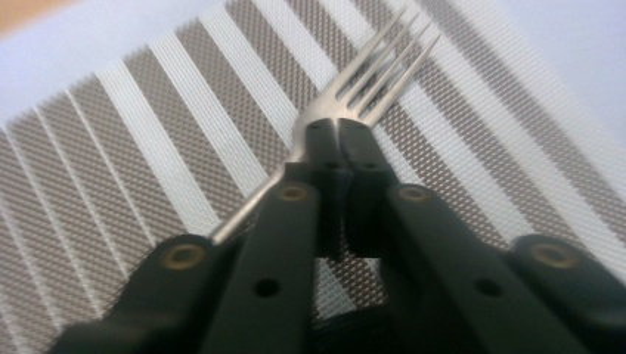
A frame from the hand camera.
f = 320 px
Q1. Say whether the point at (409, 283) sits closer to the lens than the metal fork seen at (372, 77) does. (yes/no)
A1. yes

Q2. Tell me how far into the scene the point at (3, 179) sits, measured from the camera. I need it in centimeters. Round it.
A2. Depth: 12 cm.

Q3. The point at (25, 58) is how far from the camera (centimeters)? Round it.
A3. I'd estimate 13 cm.

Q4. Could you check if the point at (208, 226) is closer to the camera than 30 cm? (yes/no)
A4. yes

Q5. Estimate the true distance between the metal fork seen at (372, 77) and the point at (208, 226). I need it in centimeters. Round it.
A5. Roughly 8 cm in a straight line.

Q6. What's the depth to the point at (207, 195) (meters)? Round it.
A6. It's roughly 0.12 m from the lens.

